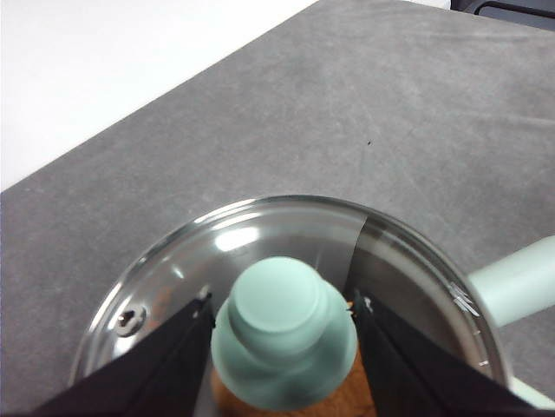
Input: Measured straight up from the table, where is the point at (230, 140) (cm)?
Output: Roughly 0.0 cm
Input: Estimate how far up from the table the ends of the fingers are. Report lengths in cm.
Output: Roughly 17.8 cm
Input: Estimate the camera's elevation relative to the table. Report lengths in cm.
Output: Roughly 29.0 cm
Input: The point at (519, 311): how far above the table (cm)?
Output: Roughly 10.8 cm
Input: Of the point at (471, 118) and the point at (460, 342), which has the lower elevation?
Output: The point at (471, 118)
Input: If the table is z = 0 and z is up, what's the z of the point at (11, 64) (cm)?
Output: Roughly 11.0 cm
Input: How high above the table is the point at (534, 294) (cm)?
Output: Roughly 11.4 cm
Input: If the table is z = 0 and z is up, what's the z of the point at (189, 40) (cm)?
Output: Roughly 4.8 cm
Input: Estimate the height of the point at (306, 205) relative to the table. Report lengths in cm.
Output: Roughly 13.8 cm
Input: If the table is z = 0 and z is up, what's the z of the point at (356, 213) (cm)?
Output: Roughly 13.9 cm
